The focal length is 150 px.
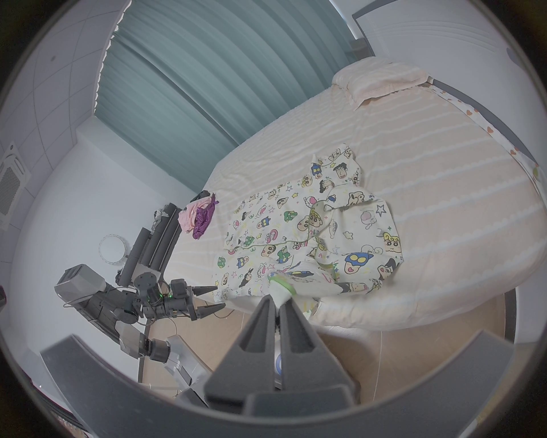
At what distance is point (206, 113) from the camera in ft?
4.828

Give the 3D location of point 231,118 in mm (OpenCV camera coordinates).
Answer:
(-495, -1207, 1523)

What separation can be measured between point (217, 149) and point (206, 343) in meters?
2.258

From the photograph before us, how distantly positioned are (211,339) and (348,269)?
1229 millimetres

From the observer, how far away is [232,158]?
53.92 inches

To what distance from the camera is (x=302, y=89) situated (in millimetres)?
1172

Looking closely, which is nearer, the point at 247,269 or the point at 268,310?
the point at 268,310

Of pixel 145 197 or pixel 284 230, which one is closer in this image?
pixel 284 230

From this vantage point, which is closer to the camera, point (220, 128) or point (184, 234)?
point (184, 234)

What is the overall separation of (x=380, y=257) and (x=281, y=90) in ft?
5.570

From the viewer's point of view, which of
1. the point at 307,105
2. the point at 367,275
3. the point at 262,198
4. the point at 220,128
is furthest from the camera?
the point at 220,128

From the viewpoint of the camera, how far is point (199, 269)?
0.652 metres

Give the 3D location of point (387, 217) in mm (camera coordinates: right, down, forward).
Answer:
(230, -4, 253)

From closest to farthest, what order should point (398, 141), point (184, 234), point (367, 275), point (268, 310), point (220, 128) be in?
point (268, 310) < point (367, 275) < point (398, 141) < point (184, 234) < point (220, 128)

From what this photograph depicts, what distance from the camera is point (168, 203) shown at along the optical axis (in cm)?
239.7

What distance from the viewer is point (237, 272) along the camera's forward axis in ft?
1.515

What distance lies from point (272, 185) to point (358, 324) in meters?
0.548

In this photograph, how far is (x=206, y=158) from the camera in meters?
2.060

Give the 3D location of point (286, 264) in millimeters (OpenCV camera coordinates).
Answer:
(33, 111, 357)

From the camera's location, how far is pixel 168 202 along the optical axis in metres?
2.384

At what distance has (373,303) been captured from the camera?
21.1 centimetres

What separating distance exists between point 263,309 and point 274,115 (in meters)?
1.840

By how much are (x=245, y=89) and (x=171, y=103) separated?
100.3 centimetres
